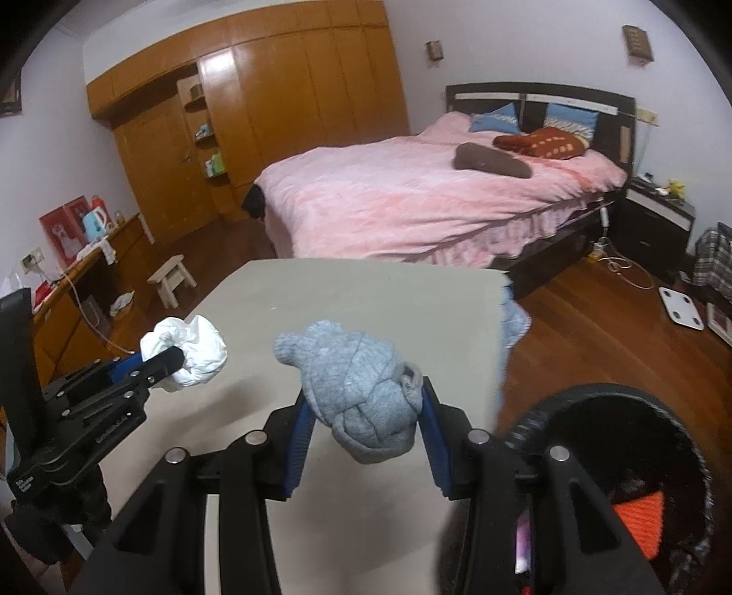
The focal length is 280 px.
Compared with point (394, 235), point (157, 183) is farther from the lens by 6 feet.
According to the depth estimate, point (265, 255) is 6 feet from the camera.
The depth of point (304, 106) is 8 feet.
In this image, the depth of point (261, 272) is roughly 2 feet.
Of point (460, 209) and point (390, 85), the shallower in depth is point (460, 209).
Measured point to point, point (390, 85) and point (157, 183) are 11 feet apart.
